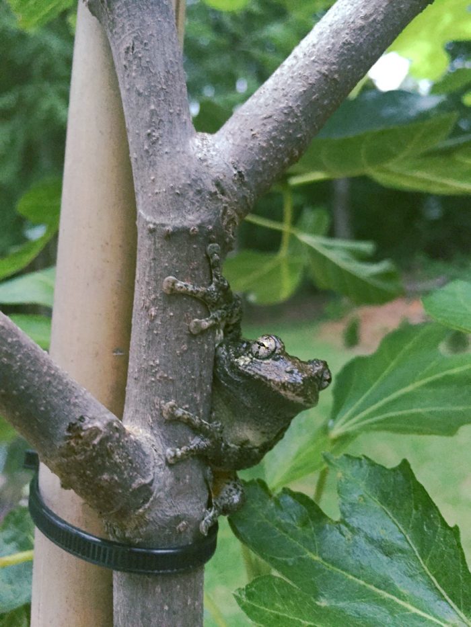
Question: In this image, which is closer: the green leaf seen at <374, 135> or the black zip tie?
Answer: the black zip tie

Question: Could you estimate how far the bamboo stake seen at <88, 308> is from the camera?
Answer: 23.2 cm

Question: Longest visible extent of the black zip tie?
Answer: 4.3 cm

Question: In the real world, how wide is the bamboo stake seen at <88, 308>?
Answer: 2.0 cm

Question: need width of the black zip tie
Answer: 0.6 cm

